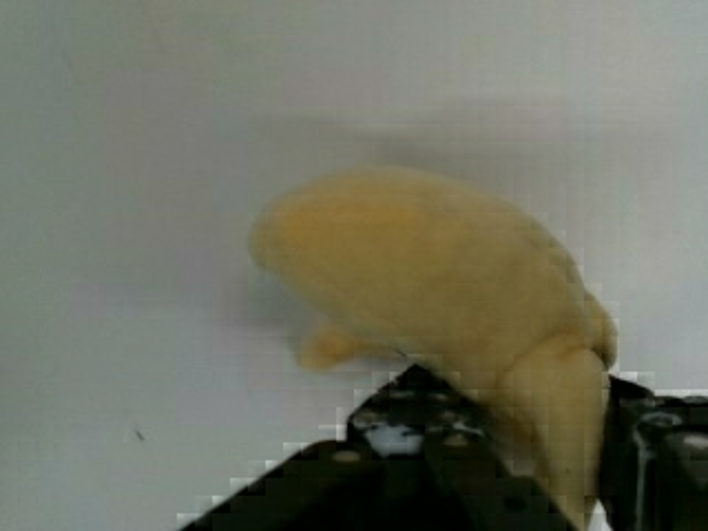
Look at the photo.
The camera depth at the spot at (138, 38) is 8.0 inches.
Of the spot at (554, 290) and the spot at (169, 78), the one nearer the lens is the spot at (554, 290).
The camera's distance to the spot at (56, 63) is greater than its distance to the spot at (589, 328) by 2.3 inches.
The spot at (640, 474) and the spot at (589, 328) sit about 1.2 inches from each other.
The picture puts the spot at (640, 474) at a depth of 5.0 inches.
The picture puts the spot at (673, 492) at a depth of 4.5 inches.
